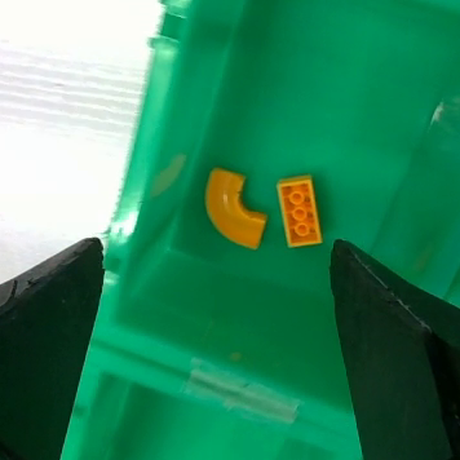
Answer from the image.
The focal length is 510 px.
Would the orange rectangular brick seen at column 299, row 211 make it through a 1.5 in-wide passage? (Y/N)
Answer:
Y.
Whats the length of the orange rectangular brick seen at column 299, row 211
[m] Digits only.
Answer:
0.035
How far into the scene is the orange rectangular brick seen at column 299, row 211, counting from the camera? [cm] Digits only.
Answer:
24.8
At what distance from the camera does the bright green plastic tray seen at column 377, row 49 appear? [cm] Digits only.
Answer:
22.7
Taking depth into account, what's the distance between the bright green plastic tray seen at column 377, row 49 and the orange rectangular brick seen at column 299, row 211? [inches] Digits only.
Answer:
3.3
